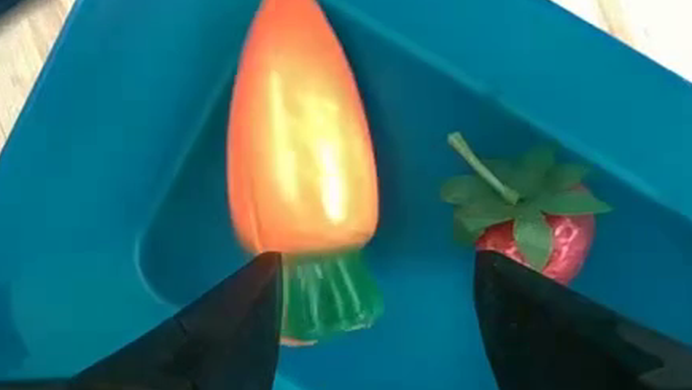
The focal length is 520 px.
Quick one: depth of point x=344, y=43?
15.3 cm
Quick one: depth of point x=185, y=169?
16.0 cm
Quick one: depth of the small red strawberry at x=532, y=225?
12.1 cm
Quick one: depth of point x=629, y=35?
14.4 cm
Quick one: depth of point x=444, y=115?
15.2 cm
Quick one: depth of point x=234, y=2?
13.3 cm
